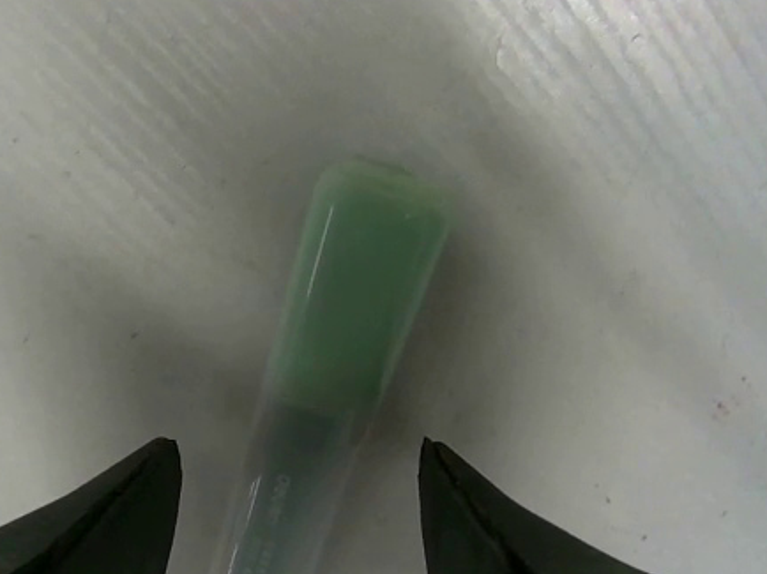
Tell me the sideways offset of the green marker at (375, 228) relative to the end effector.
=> 14 millimeters to the right
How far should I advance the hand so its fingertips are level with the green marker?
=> 13 millimeters
